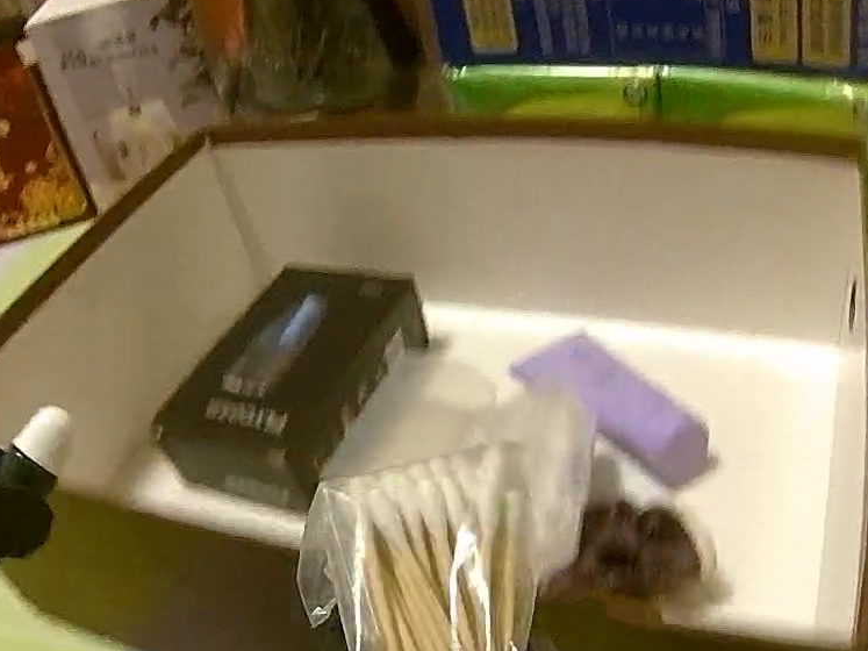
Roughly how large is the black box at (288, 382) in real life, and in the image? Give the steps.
Actual size ≈ 13.2 cm
Edges: (212, 488), (368, 273)
Apparent size = √((368 − 212)² + (488 − 273)²) = 266 px
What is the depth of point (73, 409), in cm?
39.1
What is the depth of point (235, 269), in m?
0.496
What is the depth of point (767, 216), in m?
0.361
